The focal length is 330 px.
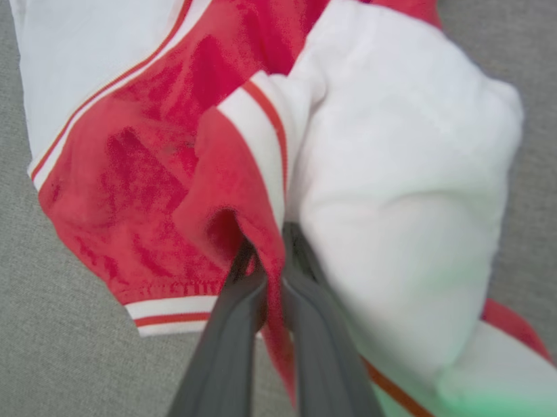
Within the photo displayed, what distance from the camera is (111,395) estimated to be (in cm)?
14.5

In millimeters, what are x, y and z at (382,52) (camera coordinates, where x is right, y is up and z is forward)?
(33, 50, 106)

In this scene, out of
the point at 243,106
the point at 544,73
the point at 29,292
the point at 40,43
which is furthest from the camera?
the point at 40,43

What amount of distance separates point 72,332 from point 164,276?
0.063 m

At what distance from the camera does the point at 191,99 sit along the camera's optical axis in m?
0.135

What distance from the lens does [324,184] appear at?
97 mm

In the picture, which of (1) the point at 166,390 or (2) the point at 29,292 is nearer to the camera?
(1) the point at 166,390

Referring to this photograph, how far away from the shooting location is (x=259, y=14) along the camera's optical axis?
0.444ft

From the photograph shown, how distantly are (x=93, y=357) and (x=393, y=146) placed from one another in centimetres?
15.8

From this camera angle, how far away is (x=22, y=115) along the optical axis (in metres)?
0.177

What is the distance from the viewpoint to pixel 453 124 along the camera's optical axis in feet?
0.317

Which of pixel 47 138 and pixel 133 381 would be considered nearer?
pixel 133 381

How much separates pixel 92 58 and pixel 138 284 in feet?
0.408

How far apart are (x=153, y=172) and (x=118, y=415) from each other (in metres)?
0.112

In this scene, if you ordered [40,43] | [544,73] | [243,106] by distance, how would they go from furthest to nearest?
[40,43] → [544,73] → [243,106]

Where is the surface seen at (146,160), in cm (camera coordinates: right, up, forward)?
(-5.4, 2.0, 13.3)

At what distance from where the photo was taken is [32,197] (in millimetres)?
166

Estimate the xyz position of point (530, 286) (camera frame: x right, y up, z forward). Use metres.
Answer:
(0.089, -0.027, 0.116)

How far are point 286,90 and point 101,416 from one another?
0.163 m

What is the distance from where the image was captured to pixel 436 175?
93mm

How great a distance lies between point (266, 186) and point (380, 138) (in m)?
0.036

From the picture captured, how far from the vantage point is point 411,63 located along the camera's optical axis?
103 millimetres

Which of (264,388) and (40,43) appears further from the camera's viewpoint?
(40,43)
